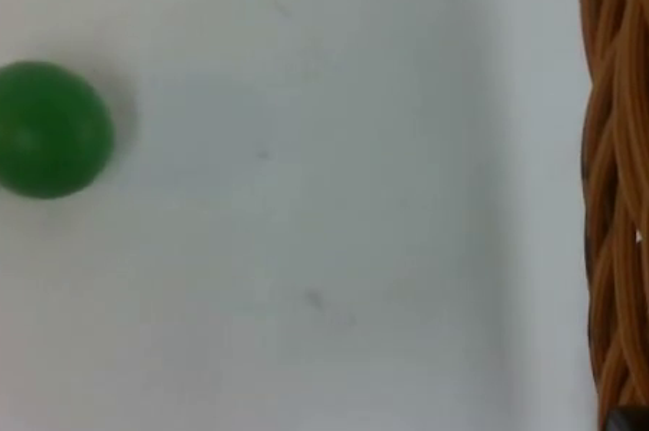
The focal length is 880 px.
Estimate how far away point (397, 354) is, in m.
0.350
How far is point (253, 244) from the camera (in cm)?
33.1
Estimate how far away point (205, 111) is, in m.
0.329
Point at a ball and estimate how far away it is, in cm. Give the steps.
Position in the image: (38, 130)
Endpoints: (9, 190), (69, 70)
Size in pixels = √((69 - 9)² + (190 - 70)²) = 134 px
Physical size ≈ 4.2 cm
Depth = focal length × physical size / size in pixels = 880 × 4.2 / 134 = 27.6 cm
